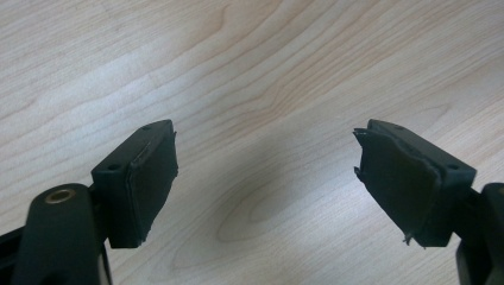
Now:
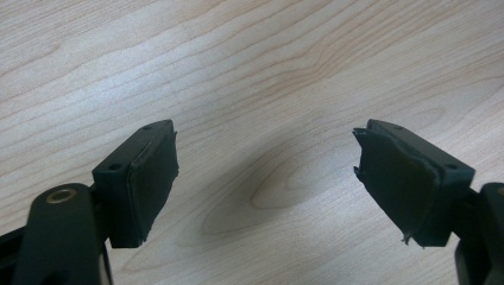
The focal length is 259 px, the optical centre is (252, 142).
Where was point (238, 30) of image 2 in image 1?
[200, 77]
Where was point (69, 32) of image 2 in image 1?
[44, 87]
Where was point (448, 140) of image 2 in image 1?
hidden
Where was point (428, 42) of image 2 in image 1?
[373, 78]
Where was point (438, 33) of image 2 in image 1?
[381, 70]
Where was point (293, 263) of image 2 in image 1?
out of view
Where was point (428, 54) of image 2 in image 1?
[374, 89]
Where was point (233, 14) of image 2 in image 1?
[195, 63]
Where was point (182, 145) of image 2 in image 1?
hidden
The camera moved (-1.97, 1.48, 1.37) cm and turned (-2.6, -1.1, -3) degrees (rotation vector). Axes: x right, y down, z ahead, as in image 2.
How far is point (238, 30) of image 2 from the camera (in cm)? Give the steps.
Same point in image 1: (200, 77)
Lens distortion: small
With the camera's turn undone = (200, 77) rotated by (2.6, 1.1, 3) degrees = (208, 62)
Disparity in y = 62 - 30 = 32 px
Pixels from centre = 62 - 142 = -80 px
Depth = (focal length * move down - pixels from centre * move ahead) / disparity = (259 * 1.48 - (-80) * 1.37) / 32 = (383.32 - (-109.6)) / 32 = 492.92 / 32 = 15.4 cm
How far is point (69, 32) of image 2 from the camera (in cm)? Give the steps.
Same point in image 1: (44, 87)
Lens distortion: small
With the camera's turn undone = (44, 87) rotated by (2.6, 1.1, 3) degrees = (53, 65)
Disparity in y = 65 - 32 = 33 px
Pixels from centre = 65 - 142 = -77 px
Depth = (focal length * move down - pixels from centre * move ahead) / disparity = (259 * 1.48 - (-77) * 1.37) / 33 = (383.32 - (-105.49)) / 33 = 488.81 / 33 = 14.8 cm
